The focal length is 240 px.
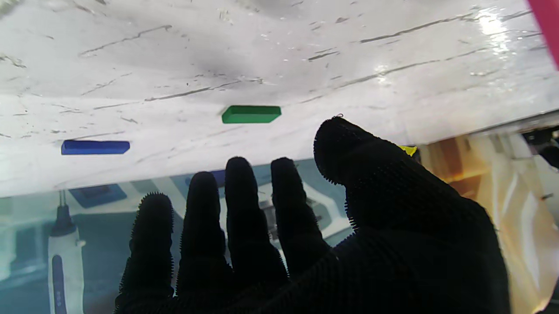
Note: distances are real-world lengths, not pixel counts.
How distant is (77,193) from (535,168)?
2760 mm

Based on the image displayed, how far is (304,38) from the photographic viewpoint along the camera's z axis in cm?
10.6

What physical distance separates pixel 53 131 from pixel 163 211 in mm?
93

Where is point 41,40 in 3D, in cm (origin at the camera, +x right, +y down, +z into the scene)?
(-7.7, -3.9, 7.8)

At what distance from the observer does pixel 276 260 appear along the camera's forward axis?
0.10 metres

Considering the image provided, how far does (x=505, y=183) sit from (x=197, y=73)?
1.99 metres

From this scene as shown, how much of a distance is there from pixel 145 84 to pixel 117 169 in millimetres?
210

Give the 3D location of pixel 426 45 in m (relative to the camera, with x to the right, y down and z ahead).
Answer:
(0.086, -0.063, 0.133)

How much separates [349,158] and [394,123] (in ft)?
0.98

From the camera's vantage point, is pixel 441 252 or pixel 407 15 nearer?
pixel 441 252

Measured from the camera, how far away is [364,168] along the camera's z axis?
6.8 centimetres

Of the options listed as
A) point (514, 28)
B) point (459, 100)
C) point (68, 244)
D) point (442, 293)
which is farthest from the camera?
point (68, 244)

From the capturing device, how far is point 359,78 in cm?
16.0

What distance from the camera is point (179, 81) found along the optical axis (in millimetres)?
121

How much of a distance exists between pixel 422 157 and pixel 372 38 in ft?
3.89

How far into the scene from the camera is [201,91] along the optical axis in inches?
5.32

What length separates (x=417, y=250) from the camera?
49 mm

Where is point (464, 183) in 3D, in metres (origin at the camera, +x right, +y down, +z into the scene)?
(0.981, 0.135, 1.203)

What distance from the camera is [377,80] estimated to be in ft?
0.56

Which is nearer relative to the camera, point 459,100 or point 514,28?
point 514,28

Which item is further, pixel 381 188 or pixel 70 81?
pixel 70 81

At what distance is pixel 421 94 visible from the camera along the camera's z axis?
22.2 cm

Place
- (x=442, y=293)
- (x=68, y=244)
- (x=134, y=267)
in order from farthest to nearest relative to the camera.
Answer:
(x=68, y=244) → (x=134, y=267) → (x=442, y=293)
